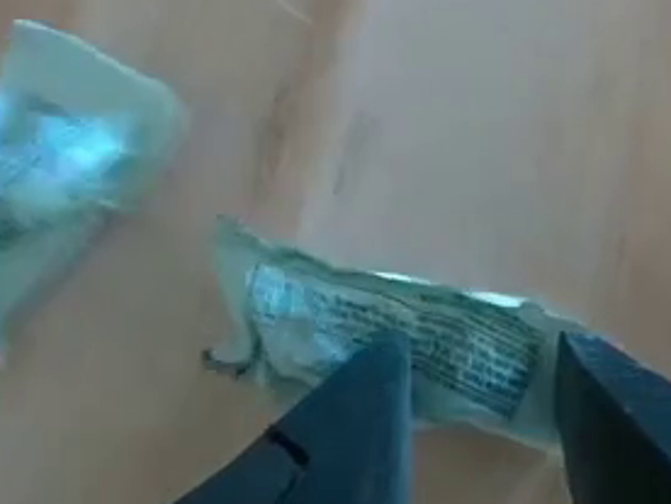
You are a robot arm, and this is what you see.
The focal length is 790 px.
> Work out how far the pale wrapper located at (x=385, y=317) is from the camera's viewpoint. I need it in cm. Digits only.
10.1
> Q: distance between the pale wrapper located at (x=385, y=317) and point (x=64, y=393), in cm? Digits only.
5.1
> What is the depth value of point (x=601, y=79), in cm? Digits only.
11.2
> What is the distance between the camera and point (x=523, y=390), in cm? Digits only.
10.1
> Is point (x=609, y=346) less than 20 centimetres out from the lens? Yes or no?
yes
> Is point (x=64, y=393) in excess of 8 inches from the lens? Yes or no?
no
